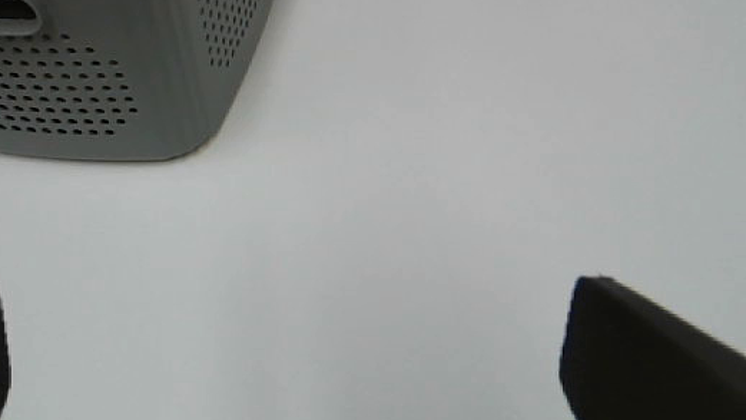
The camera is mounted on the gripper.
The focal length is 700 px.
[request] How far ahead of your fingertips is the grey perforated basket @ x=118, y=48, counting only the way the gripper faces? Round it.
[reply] I'd say 27 centimetres.
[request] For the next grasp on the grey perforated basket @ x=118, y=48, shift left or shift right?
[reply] I'm going with left.
